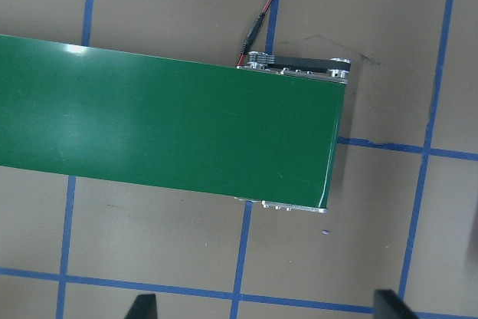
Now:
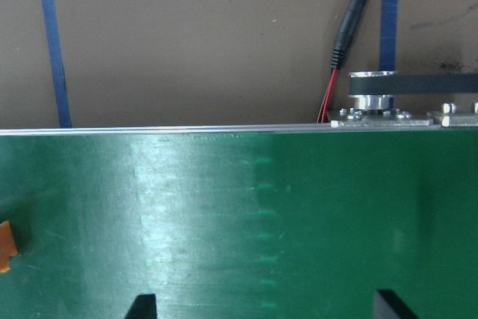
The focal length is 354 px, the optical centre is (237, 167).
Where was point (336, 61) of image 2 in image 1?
[243, 50]
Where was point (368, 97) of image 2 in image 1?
[255, 63]
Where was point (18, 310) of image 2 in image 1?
[43, 150]
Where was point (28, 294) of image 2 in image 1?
[53, 139]
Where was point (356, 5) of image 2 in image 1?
[256, 26]
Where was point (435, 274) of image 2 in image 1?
[274, 142]
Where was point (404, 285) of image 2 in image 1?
[260, 147]
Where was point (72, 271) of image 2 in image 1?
[87, 127]
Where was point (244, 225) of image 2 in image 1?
[190, 110]
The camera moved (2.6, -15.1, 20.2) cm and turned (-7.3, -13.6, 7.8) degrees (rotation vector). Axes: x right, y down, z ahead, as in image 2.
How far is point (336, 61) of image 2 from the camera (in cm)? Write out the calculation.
Match in image 1: (243, 50)
Lens distortion: small
Without the rotation = (243, 50) rotated by (7.3, 13.6, -7.8) degrees = (311, -12)
Disparity in y = -12 − 61 = -73 px
Pixels from centre = -12 − 167 = -179 px
Depth = (focal length × move down − pixels from centre × move ahead) / disparity = (354 × (-15.1) − (-179) × 20.2) / (-73) = (-5345.4 − (-3615.8)) / (-73) = -1729.6 / (-73) = 23.7 cm
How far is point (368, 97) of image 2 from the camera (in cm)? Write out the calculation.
Match in image 1: (255, 63)
Lens distortion: small
Without the rotation = (255, 63) rotated by (7.3, 13.6, -7.8) degrees = (326, -1)
Disparity in y = -1 − 97 = -98 px
Pixels from centre = -1 − 167 = -168 px
Depth = (focal length × move down − pixels from centre × move ahead) / disparity = (354 × (-15.1) − (-168) × 20.2) / (-98) = (-5345.4 − (-3393.6)) / (-98) = -1951.8 / (-98) = 19.9 cm
